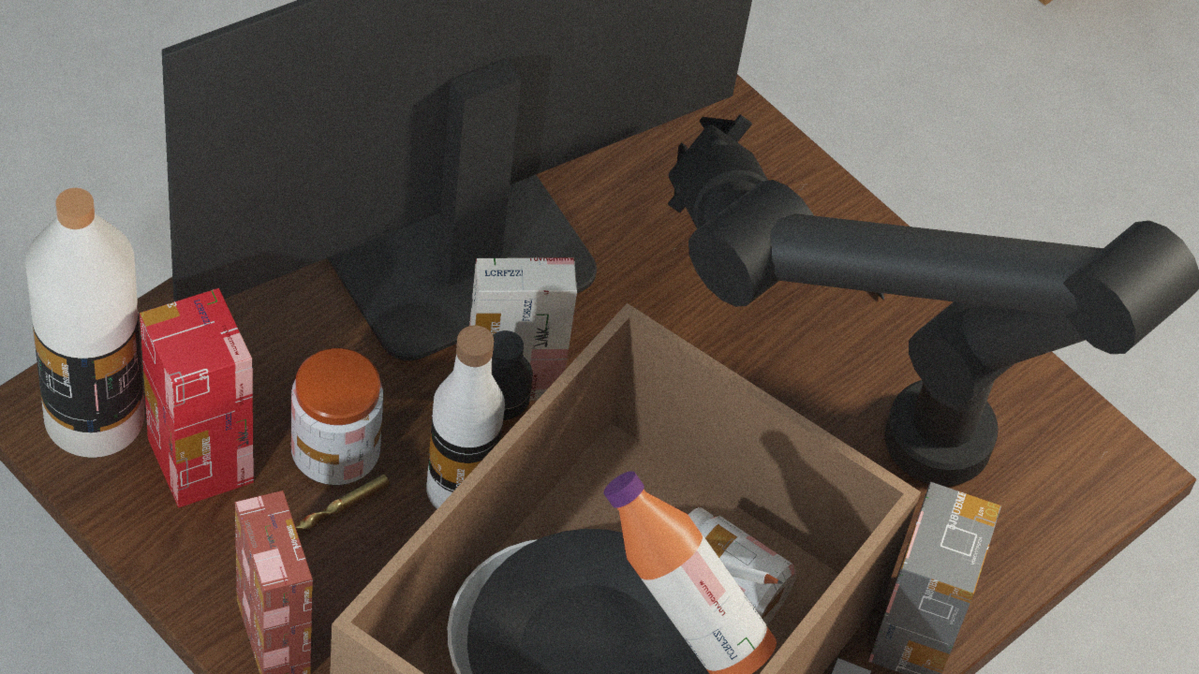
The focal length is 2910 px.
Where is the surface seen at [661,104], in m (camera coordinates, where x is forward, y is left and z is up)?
(2.673, -0.057, 0.214)

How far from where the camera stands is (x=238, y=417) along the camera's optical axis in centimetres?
244.8

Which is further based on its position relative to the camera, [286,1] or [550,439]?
[286,1]

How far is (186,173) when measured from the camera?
2.372m

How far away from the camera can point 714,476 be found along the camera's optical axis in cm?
256.4

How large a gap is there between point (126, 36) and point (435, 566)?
1749 millimetres

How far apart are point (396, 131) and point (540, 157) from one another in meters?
0.195

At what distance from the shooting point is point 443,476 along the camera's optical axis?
249.8cm

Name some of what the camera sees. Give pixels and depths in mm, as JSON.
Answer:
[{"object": "box", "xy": [529, 309], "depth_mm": 2502}]

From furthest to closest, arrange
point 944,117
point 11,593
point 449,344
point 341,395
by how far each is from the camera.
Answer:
point 944,117, point 11,593, point 449,344, point 341,395

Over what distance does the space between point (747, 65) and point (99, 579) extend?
3.874 ft

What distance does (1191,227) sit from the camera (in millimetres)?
3940

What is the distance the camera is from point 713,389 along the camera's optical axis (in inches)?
97.30

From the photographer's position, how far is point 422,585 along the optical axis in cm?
239.5

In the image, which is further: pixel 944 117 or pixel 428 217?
pixel 944 117

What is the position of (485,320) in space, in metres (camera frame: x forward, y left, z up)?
(2.511, 0.098, 0.014)

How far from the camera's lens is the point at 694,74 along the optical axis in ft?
8.736

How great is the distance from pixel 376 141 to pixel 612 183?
1.168 feet
